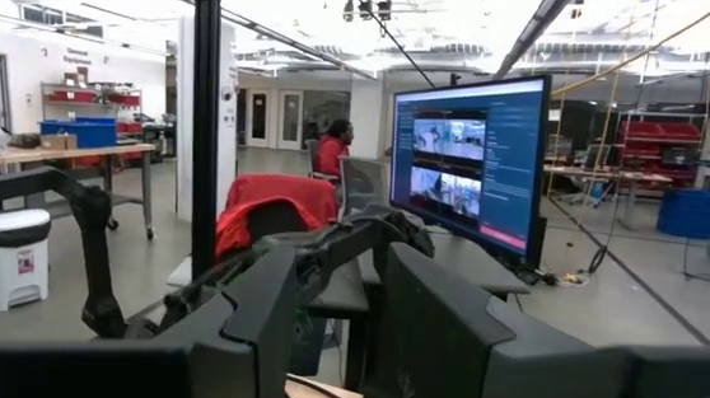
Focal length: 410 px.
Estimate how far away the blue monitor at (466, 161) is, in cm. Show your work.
Actual span: about 41.8 cm
Edge pixels: (460, 234), (473, 84)
Span in pixels = sqrt((473 - 460)^2 + (234 - 84)^2) = 151 px
Depth = focal length * actual span / span in pixels = 410 * 41.8 / 151 = 113.5 cm
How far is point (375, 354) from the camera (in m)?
1.179
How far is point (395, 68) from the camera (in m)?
5.683
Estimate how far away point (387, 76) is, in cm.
574.9
